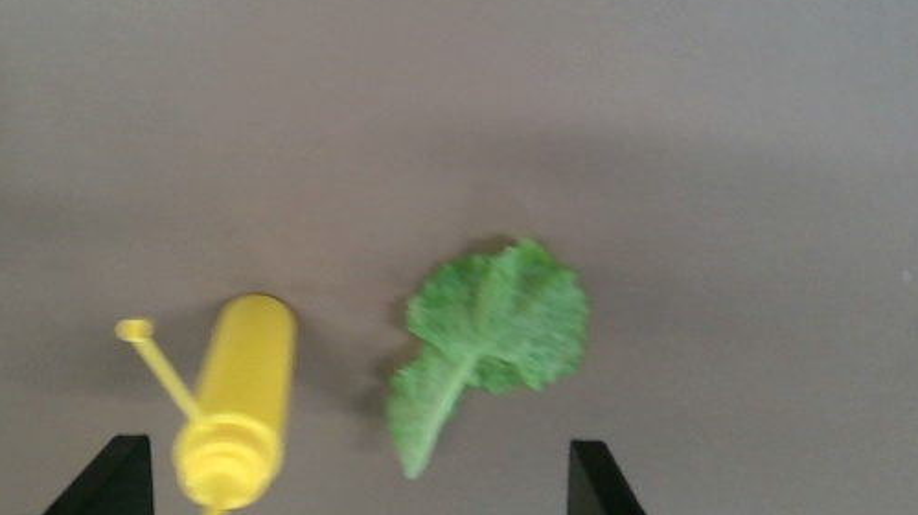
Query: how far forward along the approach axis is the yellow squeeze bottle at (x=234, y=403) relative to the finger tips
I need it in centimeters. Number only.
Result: 17.3
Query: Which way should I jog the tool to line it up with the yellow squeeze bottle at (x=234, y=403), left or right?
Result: left
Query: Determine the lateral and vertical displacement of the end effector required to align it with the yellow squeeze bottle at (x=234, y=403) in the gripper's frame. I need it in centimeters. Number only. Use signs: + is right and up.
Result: (-7.3, -6.1)
